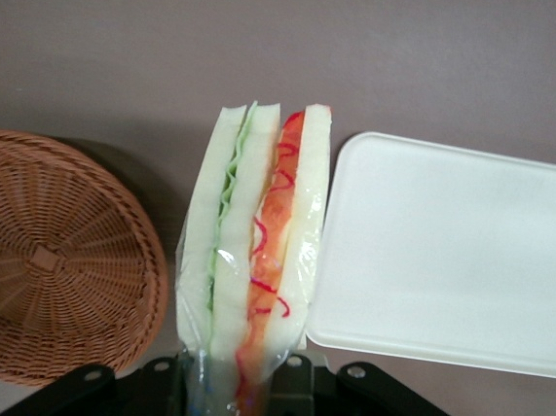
Which is the closer of the two, the tray at pixel (x=463, y=253) or the point at (x=75, y=12)? Answer: The point at (x=75, y=12).
How far does the camera sit from the point at (x=373, y=69)? Answer: About 37.9cm.
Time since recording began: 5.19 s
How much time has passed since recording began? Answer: 5.19 s
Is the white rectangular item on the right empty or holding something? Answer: It's empty
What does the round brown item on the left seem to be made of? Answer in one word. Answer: Wicker
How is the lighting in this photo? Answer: Rather dim and soft
